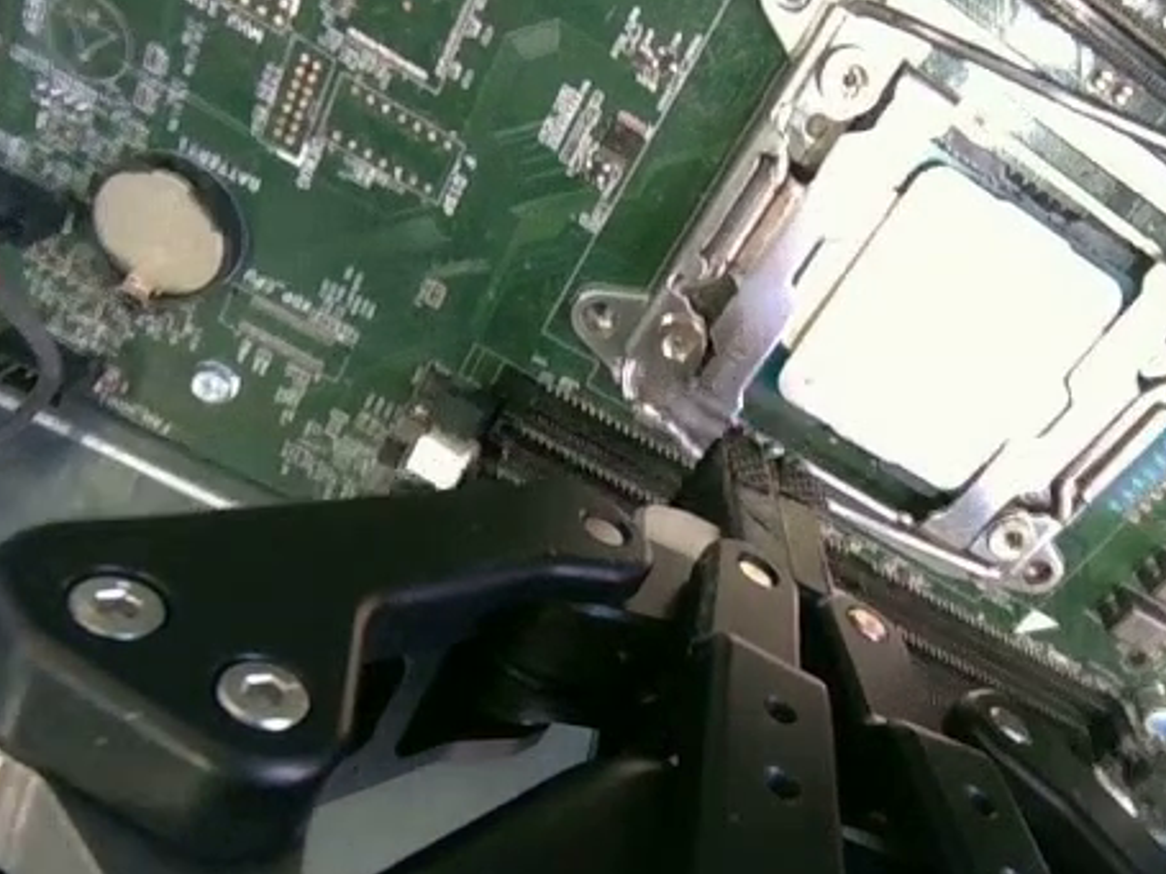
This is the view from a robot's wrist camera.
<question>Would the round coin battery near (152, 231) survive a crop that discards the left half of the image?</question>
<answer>no</answer>
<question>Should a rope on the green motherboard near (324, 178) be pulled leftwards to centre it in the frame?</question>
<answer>no</answer>
